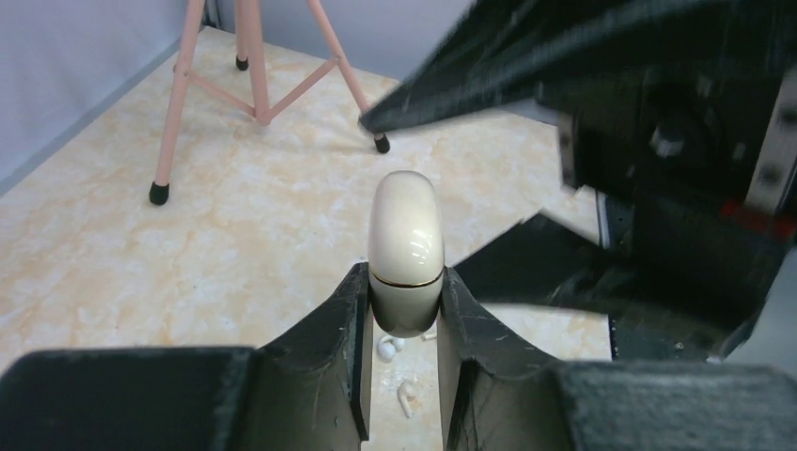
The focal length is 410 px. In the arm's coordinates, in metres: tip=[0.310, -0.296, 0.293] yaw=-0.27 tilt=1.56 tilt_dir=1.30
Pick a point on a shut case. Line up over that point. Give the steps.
Shut case: at (404, 258)
Where the gripper would land: (405, 278)
Gap right in the picture ≈ -0.004 m
Gap up in the picture ≈ -0.017 m, ignoring height (the point only appears above the landing spot because of the viewpoint)
Picture right, in the arm's axes = (cos(yaw), sin(yaw)) = (cos(-0.27), sin(-0.27)) = (0.964, -0.267)
Picture up, in the arm's axes = (-sin(yaw), cos(yaw)) = (0.267, 0.964)
Move = gap right × picture right + gap up × picture up = -0.004 × (0.964, -0.267) + (-0.017) × (0.267, 0.964) = (-0.008, -0.015) m
Goal = tip + move = (0.310, -0.296) + (-0.008, -0.015) = (0.302, -0.311) m
Length of the move = √((-0.008)² + (-0.015)²) = 0.017 m
Lined up already (within 0.02 m)? 0.017 < 0.02, so yes
